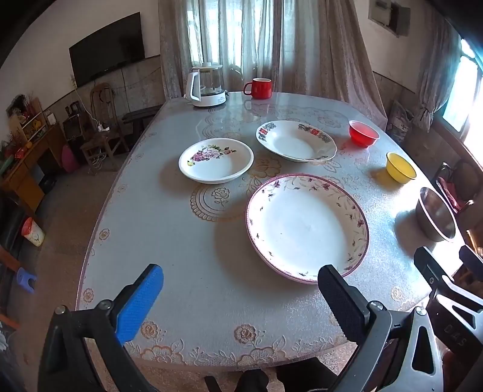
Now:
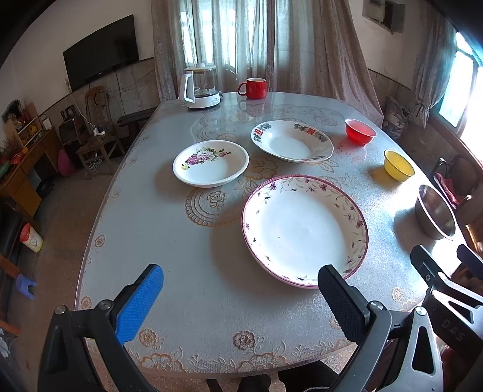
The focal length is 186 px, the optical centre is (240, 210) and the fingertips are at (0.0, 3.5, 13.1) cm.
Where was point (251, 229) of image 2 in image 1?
[254, 225]
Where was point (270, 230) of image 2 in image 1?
[273, 226]
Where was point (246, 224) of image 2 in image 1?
[250, 220]
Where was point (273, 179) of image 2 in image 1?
[277, 177]
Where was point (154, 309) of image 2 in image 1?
[155, 306]
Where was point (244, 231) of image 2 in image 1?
[248, 227]
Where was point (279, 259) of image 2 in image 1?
[281, 254]
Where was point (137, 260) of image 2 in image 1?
[141, 253]
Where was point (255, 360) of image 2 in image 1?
[256, 353]
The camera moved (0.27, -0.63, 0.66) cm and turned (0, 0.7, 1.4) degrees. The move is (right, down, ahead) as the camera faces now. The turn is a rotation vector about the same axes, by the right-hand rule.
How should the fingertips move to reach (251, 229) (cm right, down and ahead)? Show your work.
Match in image 1: (254, 225)
Lens distortion: small
With the camera's turn undone = (254, 225) rotated by (0, -0.7, -1.4) degrees = (252, 225)
Parallax in y = 225 - 229 = -4 px, too small to triangulate
Estimated depth ≈ 27.3 cm
Right of the camera = (x - centre x) * depth / focal length = (251 - 240) * 27.3 / 186 = 1.6 cm
Down from the camera = (y - centre y) * depth / focal length = (229 - 210) * 27.3 / 186 = 2.8 cm
Offset = (right, down, depth) - fingertips = (1.6, 2.8, 27.3) - (0.0, 3.5, 13.1) = (1.6, -0.7, 14.2) cm
Would the fingertips close on that exact spot? no
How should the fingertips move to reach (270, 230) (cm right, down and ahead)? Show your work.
Match in image 1: (273, 226)
Lens distortion: small
With the camera's turn undone = (273, 226) rotated by (0, -0.7, -1.4) degrees = (271, 225)
Parallax in y = 225 - 230 = -5 px, too small to triangulate
Estimated depth ≈ 28.1 cm
Right of the camera = (x - centre x) * depth / focal length = (270 - 240) * 28.1 / 186 = 4.5 cm
Down from the camera = (y - centre y) * depth / focal length = (230 - 210) * 28.1 / 186 = 3.0 cm
Offset = (right, down, depth) - fingertips = (4.5, 3.0, 28.1) - (0.0, 3.5, 13.1) = (4.5, -0.5, 15.0) cm
Would the fingertips close on that exact spot? no
